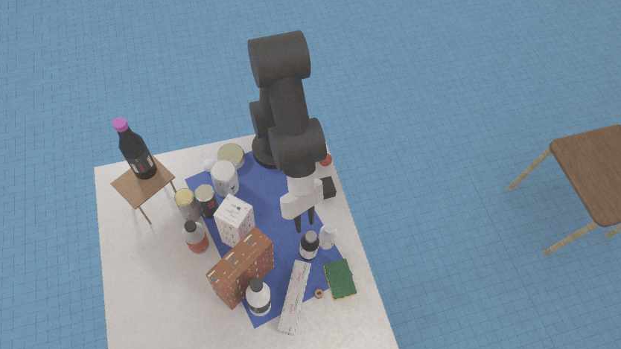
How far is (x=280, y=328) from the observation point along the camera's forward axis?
1.164 meters

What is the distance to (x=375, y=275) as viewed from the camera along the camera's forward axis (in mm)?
2199

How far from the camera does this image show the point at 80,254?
2.157m

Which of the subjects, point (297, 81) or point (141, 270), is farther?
point (141, 270)

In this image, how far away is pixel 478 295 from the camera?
2.185 metres

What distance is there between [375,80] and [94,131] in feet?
5.432

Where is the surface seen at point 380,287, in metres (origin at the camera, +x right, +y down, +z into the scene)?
(0.335, 0.545, 2.174)

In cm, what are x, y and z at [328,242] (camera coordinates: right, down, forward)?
(5.1, 19.1, 125.6)

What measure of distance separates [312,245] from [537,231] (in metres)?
1.664

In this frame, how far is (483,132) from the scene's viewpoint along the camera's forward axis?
2632mm

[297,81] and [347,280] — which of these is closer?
[297,81]

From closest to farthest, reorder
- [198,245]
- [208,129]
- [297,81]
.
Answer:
[297,81] < [198,245] < [208,129]

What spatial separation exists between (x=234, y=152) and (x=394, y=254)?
1.176m

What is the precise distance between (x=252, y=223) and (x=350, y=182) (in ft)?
4.169

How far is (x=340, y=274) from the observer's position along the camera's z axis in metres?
1.249

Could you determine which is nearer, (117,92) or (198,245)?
(198,245)

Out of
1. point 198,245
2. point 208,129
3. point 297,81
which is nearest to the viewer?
point 297,81

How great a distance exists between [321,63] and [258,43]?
1916 millimetres

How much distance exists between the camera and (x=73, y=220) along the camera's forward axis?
7.322 feet

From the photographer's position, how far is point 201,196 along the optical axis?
121.7 centimetres

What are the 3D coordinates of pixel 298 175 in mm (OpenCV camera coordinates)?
(-29, 4, 1075)

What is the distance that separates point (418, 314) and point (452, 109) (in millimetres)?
1239

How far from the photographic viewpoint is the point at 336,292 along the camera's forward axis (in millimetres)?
1225
